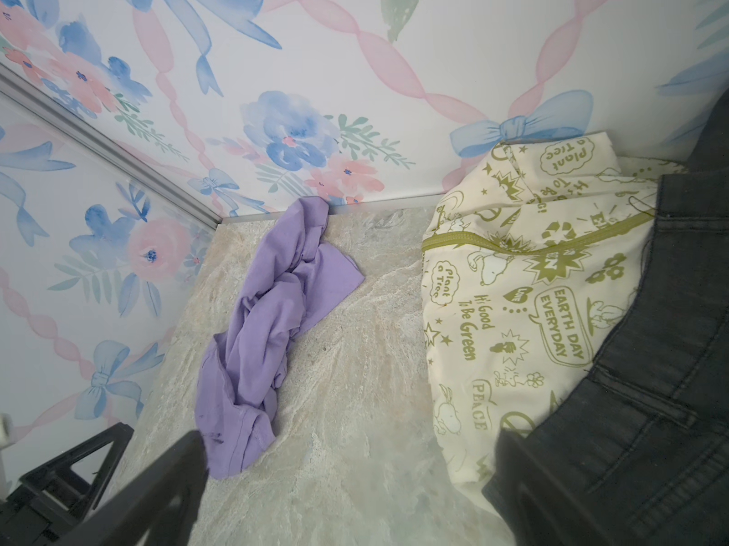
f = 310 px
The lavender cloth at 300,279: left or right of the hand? left
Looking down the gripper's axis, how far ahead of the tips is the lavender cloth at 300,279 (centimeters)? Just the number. 39.6
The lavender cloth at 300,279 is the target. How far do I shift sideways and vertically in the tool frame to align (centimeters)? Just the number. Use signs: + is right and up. (-8.2, -15.4)
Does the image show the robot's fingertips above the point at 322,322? no
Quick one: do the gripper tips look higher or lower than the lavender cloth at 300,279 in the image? lower
